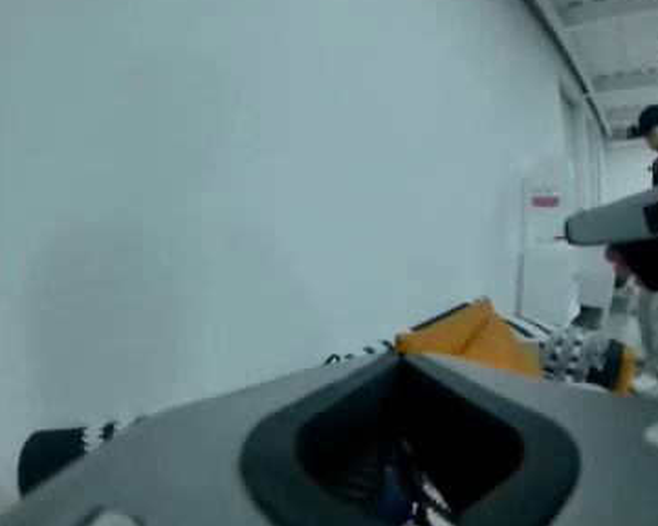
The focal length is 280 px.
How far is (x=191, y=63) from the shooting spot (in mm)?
529

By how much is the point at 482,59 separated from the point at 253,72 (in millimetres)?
1304

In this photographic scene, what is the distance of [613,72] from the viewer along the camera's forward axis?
1.968m

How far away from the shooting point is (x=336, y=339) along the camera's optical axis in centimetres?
89.2

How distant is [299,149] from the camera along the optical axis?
28.57 inches

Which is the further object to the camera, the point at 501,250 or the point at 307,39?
the point at 501,250

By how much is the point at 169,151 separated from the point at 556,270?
1.866 meters

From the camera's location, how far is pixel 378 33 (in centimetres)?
77.3

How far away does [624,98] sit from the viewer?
2190mm

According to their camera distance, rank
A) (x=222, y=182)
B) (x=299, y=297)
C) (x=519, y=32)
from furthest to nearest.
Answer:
(x=519, y=32) → (x=299, y=297) → (x=222, y=182)

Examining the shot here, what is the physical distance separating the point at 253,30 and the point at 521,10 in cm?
236.0

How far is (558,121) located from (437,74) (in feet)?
6.334

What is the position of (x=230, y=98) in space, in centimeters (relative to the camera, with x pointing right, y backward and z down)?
(-25.5, -59.8, -38.8)

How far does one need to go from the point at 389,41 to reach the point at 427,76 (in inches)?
9.12

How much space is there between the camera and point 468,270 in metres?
1.236

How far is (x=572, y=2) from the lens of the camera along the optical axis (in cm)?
120.3

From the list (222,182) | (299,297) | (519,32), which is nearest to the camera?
(222,182)

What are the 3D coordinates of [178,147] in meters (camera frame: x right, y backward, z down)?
(-0.343, -0.565, -0.243)

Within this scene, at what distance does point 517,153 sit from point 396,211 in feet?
3.862

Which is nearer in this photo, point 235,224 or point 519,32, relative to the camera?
point 235,224

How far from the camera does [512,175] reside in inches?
54.47

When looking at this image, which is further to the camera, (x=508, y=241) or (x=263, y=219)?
(x=508, y=241)

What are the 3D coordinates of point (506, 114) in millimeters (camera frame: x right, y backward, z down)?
(1053, -1287, -887)
